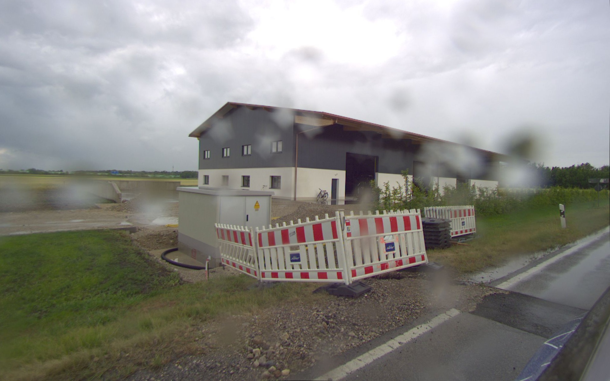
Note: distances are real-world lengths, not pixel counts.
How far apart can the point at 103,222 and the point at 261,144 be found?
68.3 ft

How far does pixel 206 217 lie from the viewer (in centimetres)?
961

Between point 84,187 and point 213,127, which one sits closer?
point 84,187

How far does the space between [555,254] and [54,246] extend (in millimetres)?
12664

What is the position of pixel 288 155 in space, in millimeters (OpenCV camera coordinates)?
(-1133, -2895, 29976)

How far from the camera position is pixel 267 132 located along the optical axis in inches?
1289

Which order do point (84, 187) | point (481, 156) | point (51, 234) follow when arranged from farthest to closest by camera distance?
point (481, 156)
point (84, 187)
point (51, 234)

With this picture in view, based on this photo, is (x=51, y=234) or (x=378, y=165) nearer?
(x=51, y=234)

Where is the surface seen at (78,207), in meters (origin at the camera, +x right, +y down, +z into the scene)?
(-12.39, 1.11, 17.56)

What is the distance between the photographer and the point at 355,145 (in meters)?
35.2

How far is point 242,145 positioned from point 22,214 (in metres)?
23.2

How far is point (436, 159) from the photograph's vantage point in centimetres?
4745

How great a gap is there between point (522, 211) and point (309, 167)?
17.4m

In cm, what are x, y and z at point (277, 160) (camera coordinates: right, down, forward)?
(-237, -257, 3137)

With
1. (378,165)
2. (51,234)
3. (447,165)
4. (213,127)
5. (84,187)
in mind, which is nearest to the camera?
(51,234)

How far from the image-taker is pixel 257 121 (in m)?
34.1

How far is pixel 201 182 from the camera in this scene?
4523 centimetres

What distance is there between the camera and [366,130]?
36.5m

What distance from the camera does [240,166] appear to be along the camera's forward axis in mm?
36934

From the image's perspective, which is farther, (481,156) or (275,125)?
(481,156)

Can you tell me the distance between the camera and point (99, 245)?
29.7 feet

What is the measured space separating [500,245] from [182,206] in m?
9.98

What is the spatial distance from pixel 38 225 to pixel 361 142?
29799 millimetres
